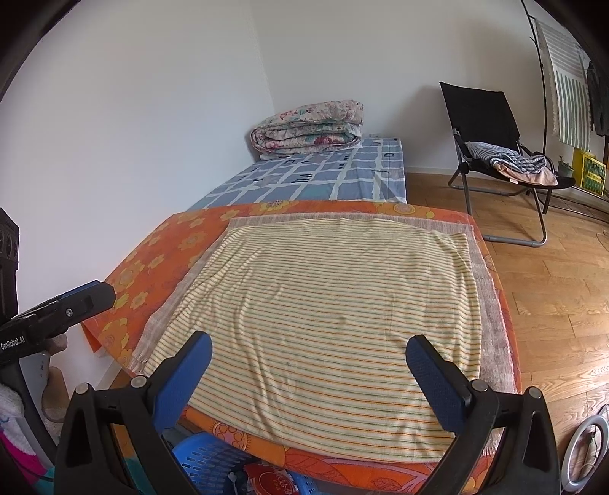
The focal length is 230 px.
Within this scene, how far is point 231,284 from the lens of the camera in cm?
45.5

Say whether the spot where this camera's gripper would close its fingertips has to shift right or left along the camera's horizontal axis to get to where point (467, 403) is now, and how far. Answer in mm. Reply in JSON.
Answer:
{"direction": "right", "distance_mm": 53}

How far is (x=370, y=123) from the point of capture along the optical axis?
1533mm

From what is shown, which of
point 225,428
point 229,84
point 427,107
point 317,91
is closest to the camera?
point 225,428

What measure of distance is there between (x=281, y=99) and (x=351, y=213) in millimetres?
1631

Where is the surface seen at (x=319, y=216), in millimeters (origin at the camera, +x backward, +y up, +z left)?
(-595, 123, -30)

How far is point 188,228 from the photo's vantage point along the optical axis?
30.61 inches

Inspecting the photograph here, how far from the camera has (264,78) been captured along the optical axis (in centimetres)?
146.0

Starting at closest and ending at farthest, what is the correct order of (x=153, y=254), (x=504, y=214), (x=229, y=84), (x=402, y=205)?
(x=402, y=205)
(x=153, y=254)
(x=504, y=214)
(x=229, y=84)

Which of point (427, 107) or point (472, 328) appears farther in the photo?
point (427, 107)

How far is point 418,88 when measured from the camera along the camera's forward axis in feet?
3.980

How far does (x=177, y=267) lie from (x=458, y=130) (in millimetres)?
1606

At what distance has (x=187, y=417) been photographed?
0.257 meters

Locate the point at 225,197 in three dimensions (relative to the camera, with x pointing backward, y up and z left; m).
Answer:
(-1.020, 0.315, 0.383)

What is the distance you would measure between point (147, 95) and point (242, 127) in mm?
763

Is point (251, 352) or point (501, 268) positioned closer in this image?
point (251, 352)

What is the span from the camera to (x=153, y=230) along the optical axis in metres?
0.886

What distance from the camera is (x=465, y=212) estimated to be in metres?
1.106

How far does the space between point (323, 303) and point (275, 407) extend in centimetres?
18.2

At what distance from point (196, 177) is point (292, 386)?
118.0cm

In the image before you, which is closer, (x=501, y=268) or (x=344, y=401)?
(x=344, y=401)

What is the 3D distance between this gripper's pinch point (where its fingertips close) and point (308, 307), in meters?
0.251

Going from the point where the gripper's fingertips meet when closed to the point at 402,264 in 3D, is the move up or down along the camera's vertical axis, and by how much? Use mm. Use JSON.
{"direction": "up", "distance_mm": 38}

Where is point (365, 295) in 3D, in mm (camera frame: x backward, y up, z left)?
(-377, -50, -95)

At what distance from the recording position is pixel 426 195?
1326 mm

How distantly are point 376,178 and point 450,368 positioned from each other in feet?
2.892

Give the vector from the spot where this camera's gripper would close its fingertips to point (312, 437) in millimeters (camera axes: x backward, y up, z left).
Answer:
(-95, -169, -5)
